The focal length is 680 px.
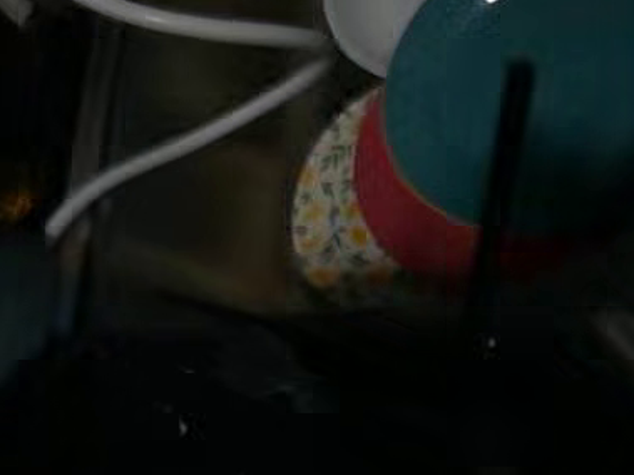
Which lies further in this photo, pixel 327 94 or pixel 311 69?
pixel 327 94

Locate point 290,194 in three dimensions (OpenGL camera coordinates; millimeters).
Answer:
(-22, 33, -529)

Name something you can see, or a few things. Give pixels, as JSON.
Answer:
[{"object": "teal plate", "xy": [534, 61]}]

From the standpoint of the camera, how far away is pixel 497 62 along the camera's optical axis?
16.99 inches

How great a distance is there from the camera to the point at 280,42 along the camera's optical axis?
0.345 metres

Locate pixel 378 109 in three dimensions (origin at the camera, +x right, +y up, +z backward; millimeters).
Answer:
(42, 88, -475)

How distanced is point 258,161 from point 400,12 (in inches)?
5.82

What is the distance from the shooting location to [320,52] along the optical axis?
37.8 cm

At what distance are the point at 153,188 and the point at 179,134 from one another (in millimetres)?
48

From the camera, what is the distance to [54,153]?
0.438 meters

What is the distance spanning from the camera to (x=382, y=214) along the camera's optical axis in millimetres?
451

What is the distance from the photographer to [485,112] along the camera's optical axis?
0.430m

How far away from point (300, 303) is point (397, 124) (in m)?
0.145

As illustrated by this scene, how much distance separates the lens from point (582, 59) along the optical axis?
40.2 centimetres

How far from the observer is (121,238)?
420 mm

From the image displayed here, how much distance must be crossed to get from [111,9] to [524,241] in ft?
0.839
